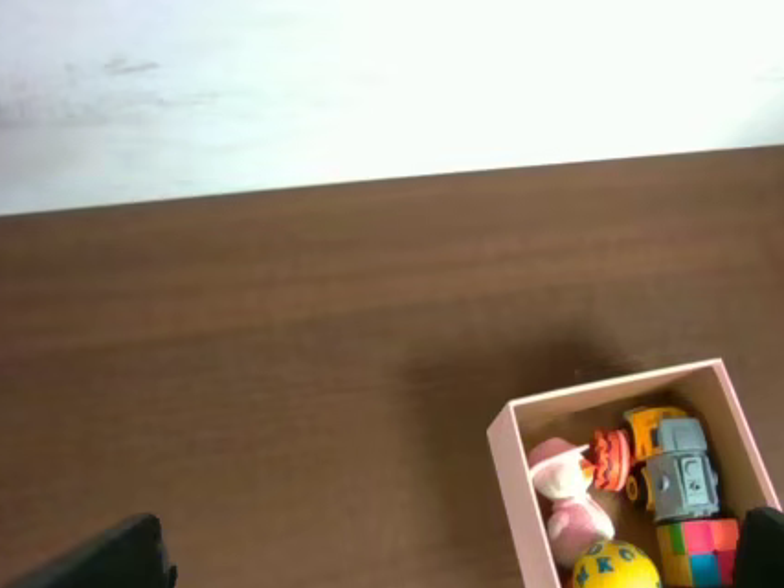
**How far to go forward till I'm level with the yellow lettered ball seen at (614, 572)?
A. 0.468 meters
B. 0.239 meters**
B

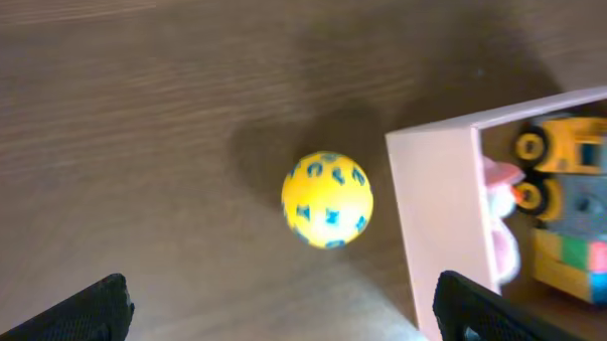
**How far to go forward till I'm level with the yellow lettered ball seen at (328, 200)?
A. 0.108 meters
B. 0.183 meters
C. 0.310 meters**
A

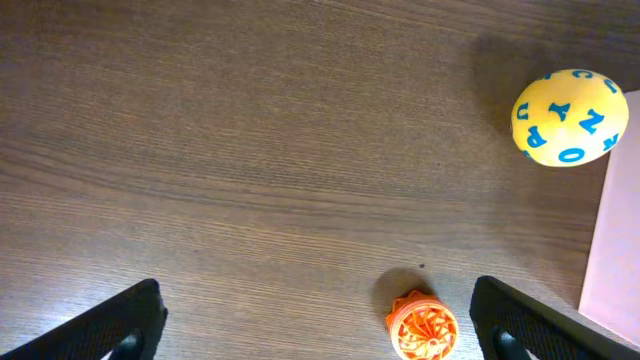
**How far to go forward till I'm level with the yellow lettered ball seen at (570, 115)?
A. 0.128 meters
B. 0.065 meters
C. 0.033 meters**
A

